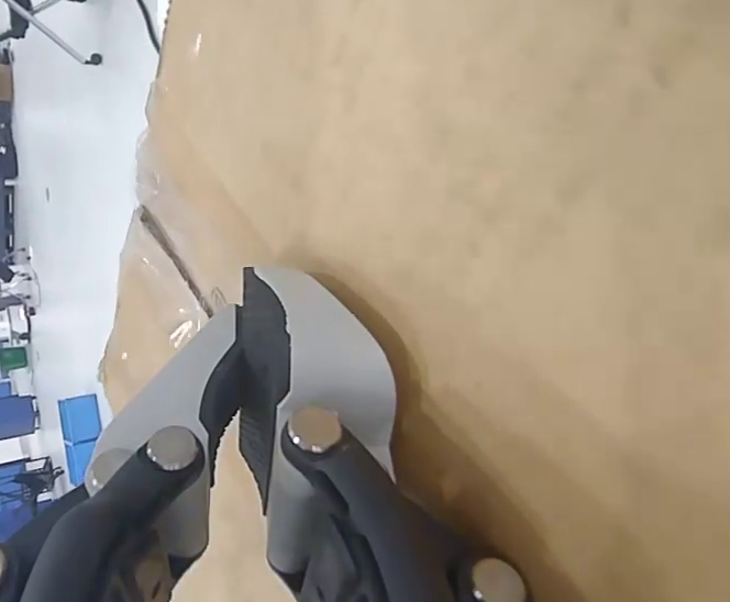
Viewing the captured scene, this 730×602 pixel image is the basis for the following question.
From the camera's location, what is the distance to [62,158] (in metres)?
3.066

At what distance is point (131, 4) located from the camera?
2.032 m

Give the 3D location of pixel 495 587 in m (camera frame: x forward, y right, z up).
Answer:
(0.071, 0.017, -0.037)

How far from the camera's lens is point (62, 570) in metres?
0.055

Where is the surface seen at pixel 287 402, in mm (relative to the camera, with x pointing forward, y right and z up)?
(87, -13, -17)

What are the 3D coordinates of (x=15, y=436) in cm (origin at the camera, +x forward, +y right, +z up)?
(436.9, -326.9, -129.1)

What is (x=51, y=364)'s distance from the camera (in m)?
4.084

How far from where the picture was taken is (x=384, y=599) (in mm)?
64

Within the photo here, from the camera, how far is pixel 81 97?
264.9 centimetres

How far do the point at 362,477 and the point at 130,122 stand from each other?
251.8cm

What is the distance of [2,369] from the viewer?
4.335 m

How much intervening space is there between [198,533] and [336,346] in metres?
0.040

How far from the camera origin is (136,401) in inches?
3.60

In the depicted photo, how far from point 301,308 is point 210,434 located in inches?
1.17

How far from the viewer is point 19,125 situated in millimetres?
3761
